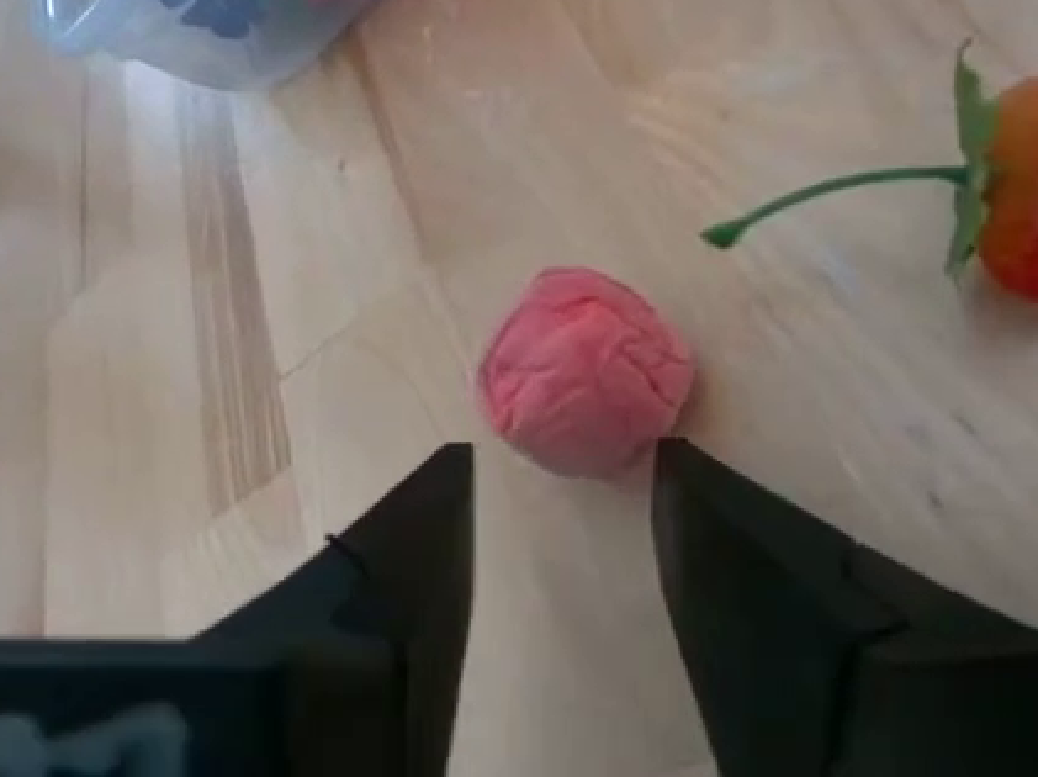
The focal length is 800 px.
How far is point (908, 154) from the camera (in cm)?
11.0
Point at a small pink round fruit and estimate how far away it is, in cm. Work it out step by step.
Location: (588, 366)
Endpoints: (530, 458), (640, 298)
Size in pixels = √((640 − 530)² + (458 − 298)²) = 194 px
True size ≈ 2.7 cm
Distance = focal length × true size / size in pixels = 800 × 2.7 / 194 = 11.1 cm
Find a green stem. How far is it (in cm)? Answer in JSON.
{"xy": [723, 233], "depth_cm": 12.3}
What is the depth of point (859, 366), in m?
0.105
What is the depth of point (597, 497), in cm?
12.3
